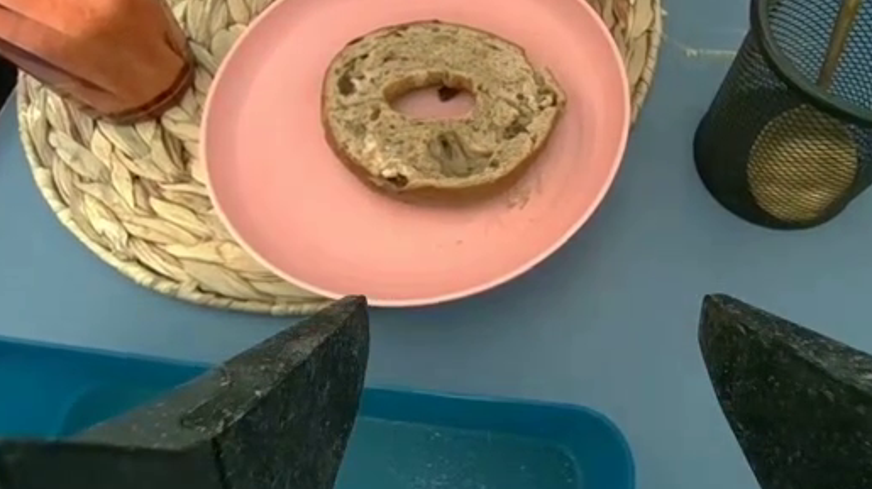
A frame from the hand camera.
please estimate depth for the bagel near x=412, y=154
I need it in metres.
0.241

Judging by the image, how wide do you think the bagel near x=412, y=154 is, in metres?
0.111

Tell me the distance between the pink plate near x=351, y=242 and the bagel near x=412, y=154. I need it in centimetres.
5.0

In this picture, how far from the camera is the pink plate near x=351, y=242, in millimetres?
251

